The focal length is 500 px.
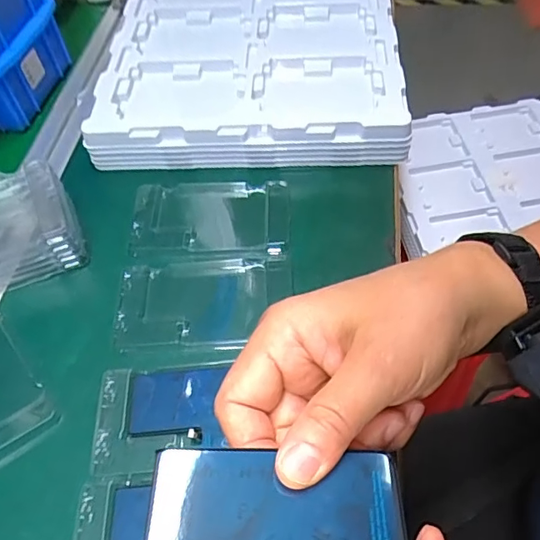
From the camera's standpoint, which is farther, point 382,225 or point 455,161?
point 455,161

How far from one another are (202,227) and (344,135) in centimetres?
14.8

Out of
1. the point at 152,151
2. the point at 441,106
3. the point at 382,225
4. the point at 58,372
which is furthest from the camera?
the point at 441,106

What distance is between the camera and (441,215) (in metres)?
0.695

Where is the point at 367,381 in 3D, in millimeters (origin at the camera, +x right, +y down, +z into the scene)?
(35, 41, 177)

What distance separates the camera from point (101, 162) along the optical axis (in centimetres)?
47.0

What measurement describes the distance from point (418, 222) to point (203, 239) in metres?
0.381

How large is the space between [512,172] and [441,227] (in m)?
0.155

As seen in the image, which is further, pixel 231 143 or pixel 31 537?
pixel 231 143

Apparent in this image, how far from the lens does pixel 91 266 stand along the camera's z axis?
0.411 metres

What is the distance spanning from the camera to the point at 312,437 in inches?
6.86

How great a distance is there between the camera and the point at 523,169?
73.7cm

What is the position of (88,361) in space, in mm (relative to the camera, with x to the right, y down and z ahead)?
(-123, 64, 350)

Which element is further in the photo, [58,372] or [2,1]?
[2,1]

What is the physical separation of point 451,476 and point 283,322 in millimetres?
256

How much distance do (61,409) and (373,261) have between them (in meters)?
0.251

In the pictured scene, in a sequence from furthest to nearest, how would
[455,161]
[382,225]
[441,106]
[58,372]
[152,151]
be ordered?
[441,106]
[455,161]
[152,151]
[382,225]
[58,372]

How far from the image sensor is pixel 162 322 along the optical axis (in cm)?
36.7

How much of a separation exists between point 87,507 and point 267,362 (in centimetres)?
16.6

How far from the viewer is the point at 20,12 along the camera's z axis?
50.2 cm

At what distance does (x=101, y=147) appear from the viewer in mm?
460

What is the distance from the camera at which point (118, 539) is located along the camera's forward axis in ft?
0.897

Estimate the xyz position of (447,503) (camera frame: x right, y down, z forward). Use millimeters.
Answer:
(138, 182, 362)
